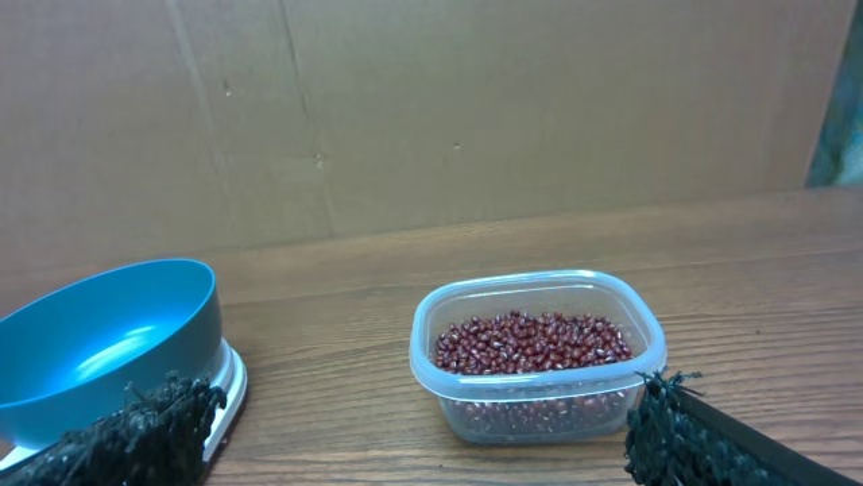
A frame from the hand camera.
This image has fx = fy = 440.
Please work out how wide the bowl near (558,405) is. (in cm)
About 14.9cm, judging by the image.
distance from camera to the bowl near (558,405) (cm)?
That's 25.4cm.
